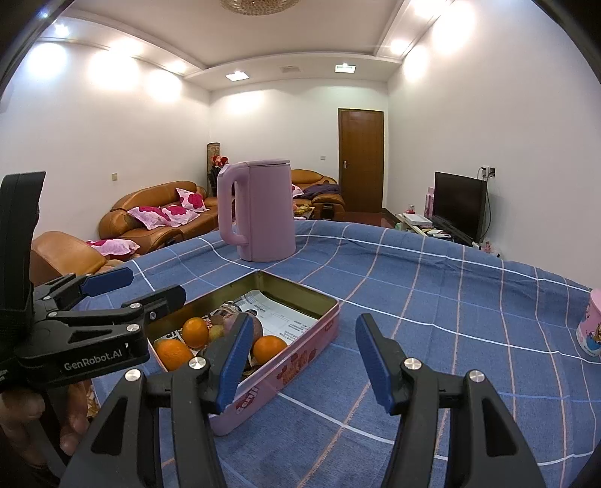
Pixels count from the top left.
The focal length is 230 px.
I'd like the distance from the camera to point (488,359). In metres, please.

0.200 metres

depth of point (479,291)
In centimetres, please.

32.4 centimetres

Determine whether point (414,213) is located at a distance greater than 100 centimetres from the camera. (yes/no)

Yes

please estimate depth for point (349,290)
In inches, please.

14.8 inches

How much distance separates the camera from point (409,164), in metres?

2.884 metres

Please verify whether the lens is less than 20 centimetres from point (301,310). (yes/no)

No

